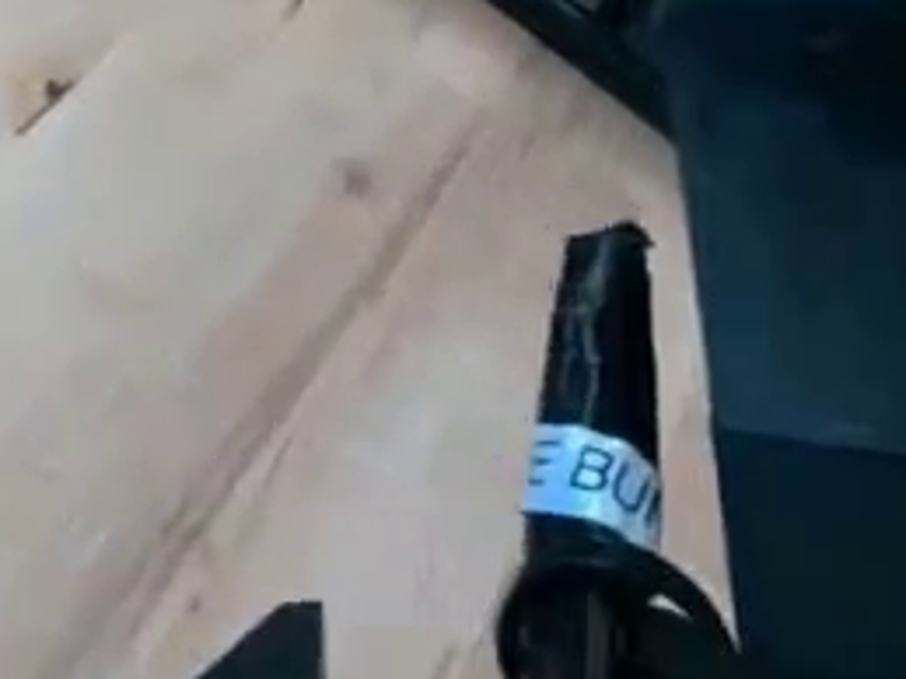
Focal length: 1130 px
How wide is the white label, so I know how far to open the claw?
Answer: 0.5 inches
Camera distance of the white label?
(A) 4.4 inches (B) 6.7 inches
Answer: A
